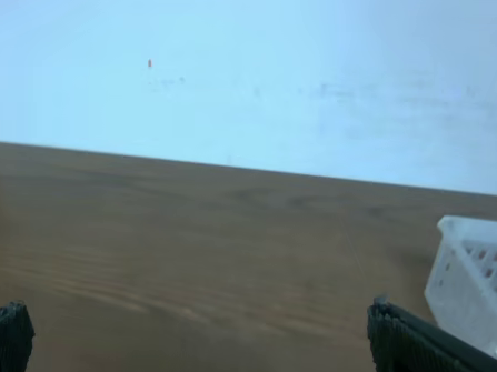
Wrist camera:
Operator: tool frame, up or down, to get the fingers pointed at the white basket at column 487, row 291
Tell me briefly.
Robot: It's down.
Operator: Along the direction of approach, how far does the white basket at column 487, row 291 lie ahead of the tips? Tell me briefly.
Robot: Around 14.1 cm forward.
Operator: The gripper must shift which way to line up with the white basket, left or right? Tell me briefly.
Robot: It's right for the white basket.
